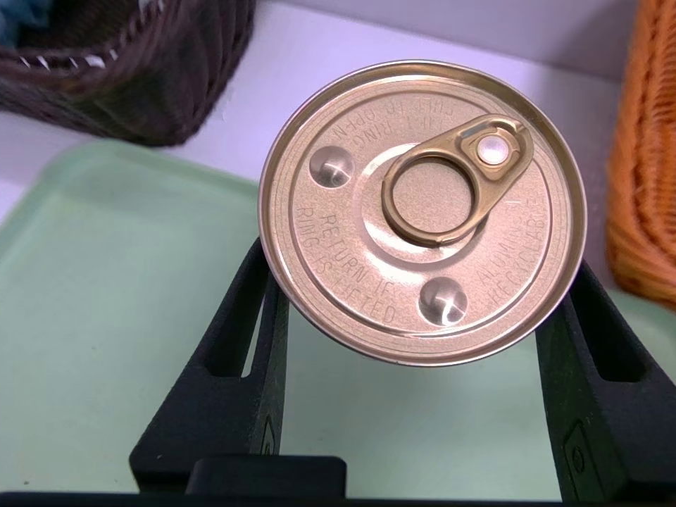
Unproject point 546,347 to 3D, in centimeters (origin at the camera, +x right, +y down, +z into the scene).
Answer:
(4.8, 2.2, 10.3)

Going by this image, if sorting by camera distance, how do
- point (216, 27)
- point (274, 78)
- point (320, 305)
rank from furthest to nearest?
point (274, 78)
point (216, 27)
point (320, 305)

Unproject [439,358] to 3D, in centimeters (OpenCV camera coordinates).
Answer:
(2.0, 2.0, 8.8)

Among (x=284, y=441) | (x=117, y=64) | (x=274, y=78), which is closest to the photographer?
(x=117, y=64)

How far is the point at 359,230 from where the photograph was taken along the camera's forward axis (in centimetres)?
9.6

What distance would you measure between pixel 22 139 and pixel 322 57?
0.690 ft

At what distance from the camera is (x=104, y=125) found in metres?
0.27

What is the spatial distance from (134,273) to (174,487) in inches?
8.42

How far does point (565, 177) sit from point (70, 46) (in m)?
0.36

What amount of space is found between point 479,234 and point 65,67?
198 millimetres

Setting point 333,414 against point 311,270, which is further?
point 333,414

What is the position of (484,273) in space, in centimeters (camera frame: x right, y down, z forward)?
(3.0, 0.4, 9.3)

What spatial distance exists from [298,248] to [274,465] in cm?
4.4

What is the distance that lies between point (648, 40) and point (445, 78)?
16.4cm

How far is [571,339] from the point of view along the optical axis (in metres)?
0.09

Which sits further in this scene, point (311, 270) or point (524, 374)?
point (524, 374)

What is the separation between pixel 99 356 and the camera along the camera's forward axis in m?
0.24

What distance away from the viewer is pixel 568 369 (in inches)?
3.54

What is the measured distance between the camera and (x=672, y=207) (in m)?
0.25

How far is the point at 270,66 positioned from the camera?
1.088ft

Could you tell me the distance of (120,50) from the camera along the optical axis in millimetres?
200

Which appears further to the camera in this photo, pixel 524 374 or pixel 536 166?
pixel 524 374

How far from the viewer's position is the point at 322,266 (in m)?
0.09
